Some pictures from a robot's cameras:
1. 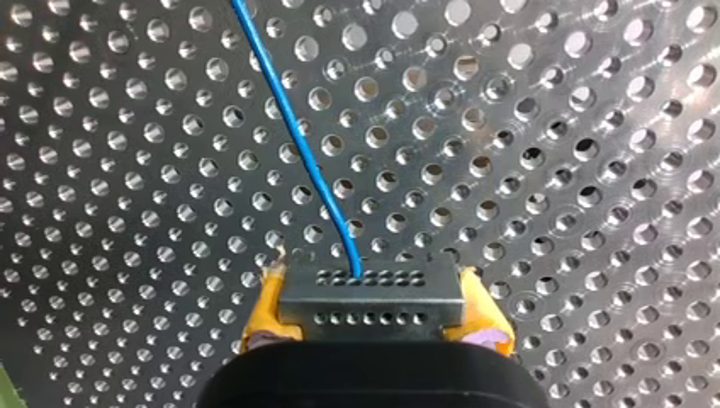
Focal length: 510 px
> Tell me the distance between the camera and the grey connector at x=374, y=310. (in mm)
115 millimetres
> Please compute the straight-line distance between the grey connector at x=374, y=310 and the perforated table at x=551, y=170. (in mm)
125 millimetres
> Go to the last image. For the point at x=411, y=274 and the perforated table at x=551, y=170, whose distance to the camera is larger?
The perforated table at x=551, y=170
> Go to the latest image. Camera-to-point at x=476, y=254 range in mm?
229 millimetres
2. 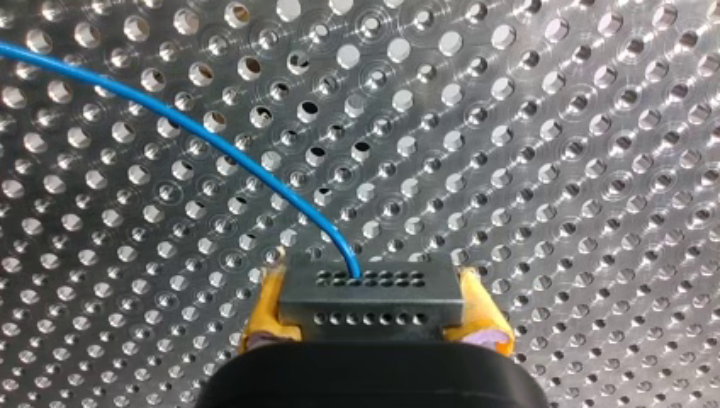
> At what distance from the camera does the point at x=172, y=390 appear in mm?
298 millimetres
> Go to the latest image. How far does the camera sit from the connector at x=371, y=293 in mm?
116 millimetres
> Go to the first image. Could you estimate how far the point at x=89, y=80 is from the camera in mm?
228 millimetres
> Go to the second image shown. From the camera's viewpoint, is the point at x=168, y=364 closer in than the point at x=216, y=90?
No
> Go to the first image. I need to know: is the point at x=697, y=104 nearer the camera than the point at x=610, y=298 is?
Yes
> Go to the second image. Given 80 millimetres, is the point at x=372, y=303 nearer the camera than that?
No
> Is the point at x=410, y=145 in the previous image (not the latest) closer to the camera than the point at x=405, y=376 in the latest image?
No
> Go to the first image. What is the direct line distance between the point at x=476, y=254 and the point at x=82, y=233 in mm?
200 millimetres
